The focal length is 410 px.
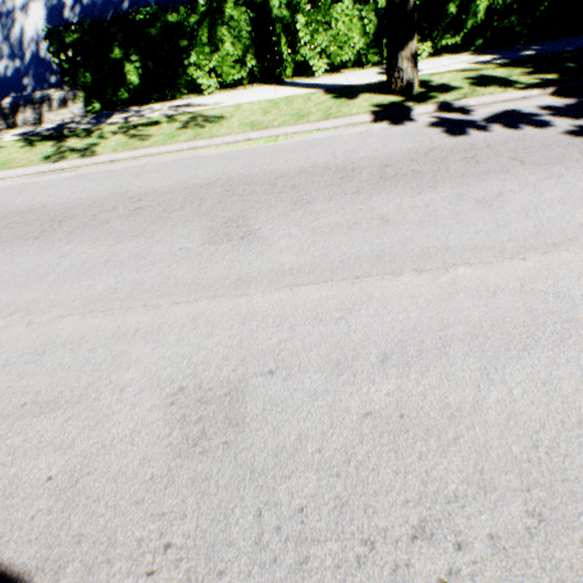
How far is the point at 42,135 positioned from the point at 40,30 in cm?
494

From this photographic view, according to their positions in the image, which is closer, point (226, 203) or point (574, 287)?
point (574, 287)

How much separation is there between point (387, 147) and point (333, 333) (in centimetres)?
412

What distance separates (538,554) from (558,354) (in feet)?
5.09

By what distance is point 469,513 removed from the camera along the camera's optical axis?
280 centimetres

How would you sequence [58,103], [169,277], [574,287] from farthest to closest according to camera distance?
[58,103], [169,277], [574,287]

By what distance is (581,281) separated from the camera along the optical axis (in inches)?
160

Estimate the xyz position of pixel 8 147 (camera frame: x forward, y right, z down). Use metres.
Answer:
(8.99, -6.59, -3.34)

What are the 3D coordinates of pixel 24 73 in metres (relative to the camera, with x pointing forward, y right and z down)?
(12.23, -8.61, -7.03)

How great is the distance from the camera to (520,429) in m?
3.12

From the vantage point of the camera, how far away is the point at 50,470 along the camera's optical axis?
332 cm

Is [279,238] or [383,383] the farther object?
[279,238]

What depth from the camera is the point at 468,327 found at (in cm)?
383

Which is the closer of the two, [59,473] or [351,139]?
[59,473]

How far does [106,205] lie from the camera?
6.48m

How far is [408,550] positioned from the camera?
2.70 metres

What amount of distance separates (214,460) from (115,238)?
371 centimetres

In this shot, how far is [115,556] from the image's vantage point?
112 inches

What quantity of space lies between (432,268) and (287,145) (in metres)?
4.11

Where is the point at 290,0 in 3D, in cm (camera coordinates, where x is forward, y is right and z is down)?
(878, -3, -673)

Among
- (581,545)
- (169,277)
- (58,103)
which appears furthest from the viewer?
(58,103)

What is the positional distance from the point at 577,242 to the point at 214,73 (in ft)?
29.2

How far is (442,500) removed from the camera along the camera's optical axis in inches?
113
